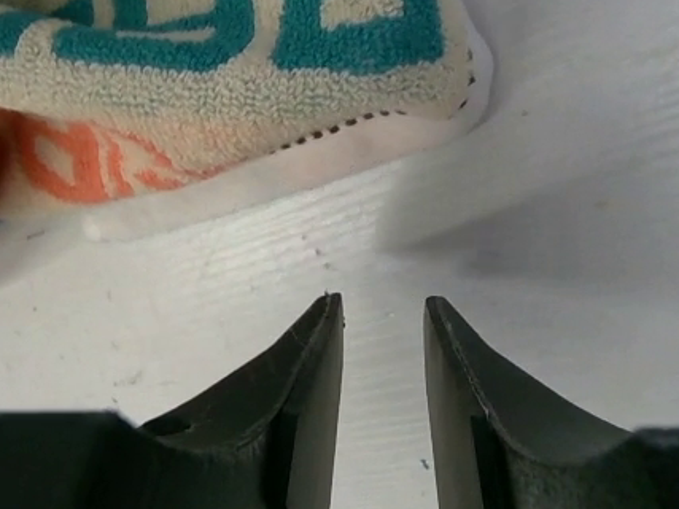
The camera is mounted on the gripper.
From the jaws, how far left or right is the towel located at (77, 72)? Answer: 6.0 centimeters to the left.
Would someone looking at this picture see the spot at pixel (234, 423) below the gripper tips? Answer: Yes.
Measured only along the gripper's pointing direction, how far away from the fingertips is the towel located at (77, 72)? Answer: 2.1 centimeters.
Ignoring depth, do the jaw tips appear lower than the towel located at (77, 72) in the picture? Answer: Yes.
